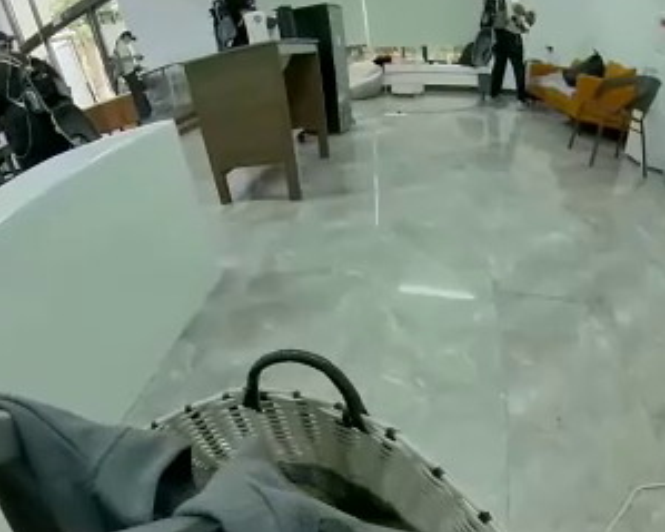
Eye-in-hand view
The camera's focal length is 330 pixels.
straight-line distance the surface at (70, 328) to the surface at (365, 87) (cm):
505.6
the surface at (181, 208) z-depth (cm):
98.6
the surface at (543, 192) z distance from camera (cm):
175.0
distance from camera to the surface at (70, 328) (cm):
57.4
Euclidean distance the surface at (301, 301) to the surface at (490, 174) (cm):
150.0
